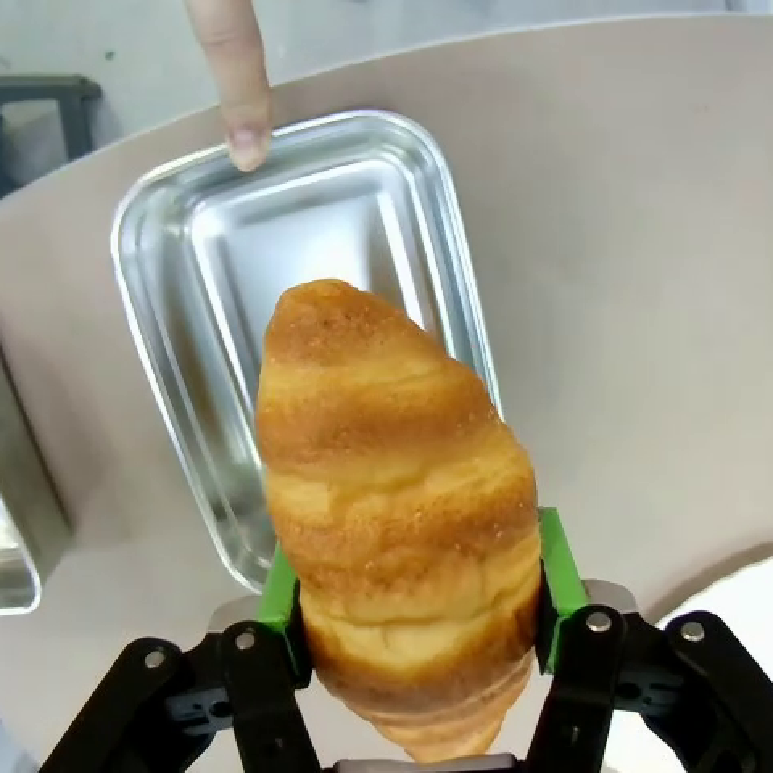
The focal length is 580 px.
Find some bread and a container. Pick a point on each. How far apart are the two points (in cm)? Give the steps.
Bread: pixel (393, 517), depth: about 10.5 cm
Container: pixel (169, 242), depth: about 23.3 cm
Gap in the image plane: about 12.7 cm
Depth gap = 23.3 - 10.5 = 12.8 cm
Total distance = sqrt(gap in the image plane^2 + depth gap^2) = sqrt(12.7^2 + 12.8^2) = 18.0 cm
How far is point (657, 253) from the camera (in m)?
0.24
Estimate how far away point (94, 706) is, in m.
0.09
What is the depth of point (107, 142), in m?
1.10
